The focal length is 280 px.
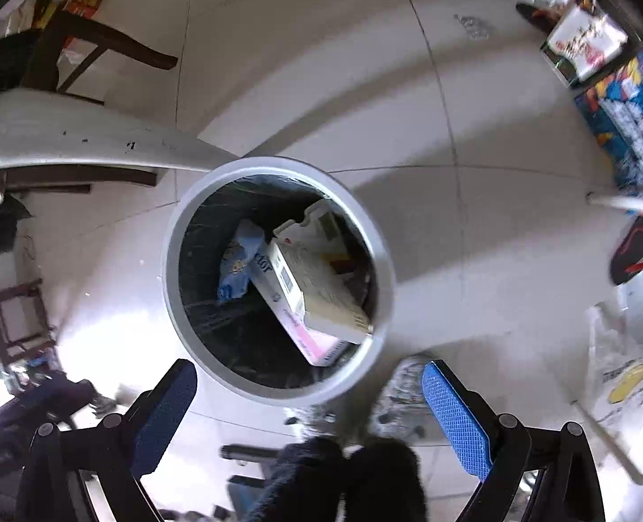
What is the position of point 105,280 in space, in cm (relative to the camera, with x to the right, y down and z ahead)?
(-66.8, 4.6, 66.2)

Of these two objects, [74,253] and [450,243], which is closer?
[450,243]

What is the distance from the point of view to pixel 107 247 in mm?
641

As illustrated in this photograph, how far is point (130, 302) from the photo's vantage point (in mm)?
637

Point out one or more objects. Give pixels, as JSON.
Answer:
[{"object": "small dark wooden stool", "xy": [17, 324]}]

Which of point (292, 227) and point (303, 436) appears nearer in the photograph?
point (292, 227)

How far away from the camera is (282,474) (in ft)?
1.18

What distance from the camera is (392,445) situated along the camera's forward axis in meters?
0.39

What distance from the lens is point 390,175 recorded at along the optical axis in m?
0.44

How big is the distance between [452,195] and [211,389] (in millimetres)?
679

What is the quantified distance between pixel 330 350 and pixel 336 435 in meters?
0.31

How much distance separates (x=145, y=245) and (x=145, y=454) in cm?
67.2

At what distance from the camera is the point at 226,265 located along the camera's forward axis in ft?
0.99

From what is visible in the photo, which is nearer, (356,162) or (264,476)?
(356,162)

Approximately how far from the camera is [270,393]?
10.18 inches

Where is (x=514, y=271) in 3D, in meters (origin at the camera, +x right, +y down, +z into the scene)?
(0.340, 0.010, 0.398)

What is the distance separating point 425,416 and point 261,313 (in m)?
0.34

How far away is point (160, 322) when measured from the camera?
0.61 meters
